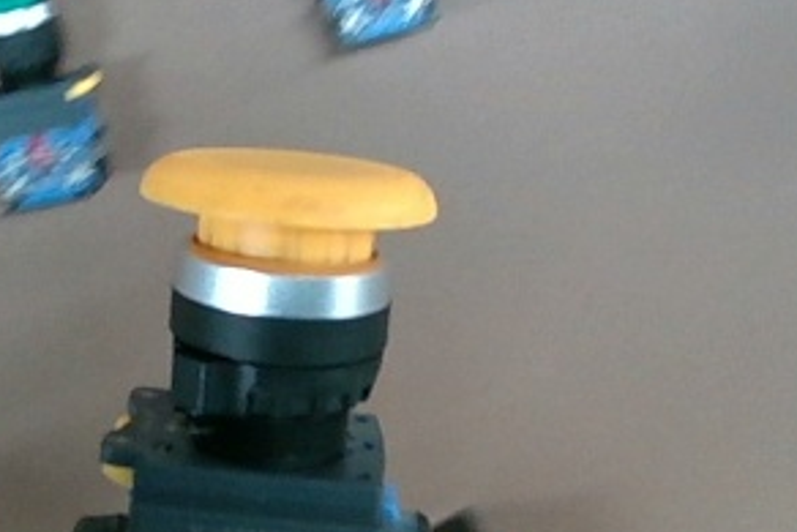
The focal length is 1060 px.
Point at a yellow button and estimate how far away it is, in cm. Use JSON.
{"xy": [274, 205], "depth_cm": 13.1}
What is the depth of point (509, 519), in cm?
41.4
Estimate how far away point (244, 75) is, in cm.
37.6
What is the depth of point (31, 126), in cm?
35.2
